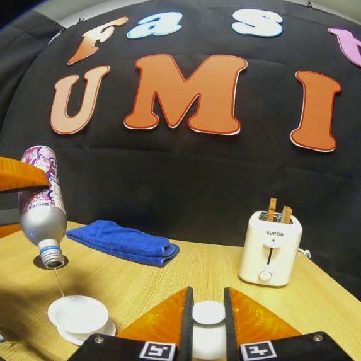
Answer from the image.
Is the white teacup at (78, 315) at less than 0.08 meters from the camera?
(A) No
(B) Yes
A
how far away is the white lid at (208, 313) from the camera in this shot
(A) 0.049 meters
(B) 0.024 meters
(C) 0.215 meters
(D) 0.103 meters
D
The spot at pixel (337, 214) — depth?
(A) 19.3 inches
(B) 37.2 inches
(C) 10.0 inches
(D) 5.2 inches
A
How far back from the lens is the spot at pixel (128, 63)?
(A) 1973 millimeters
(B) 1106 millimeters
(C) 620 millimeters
C
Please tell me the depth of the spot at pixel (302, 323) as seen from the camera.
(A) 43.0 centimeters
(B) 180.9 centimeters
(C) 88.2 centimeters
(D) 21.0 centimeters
D
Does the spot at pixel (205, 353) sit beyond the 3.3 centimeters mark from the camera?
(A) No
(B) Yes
B
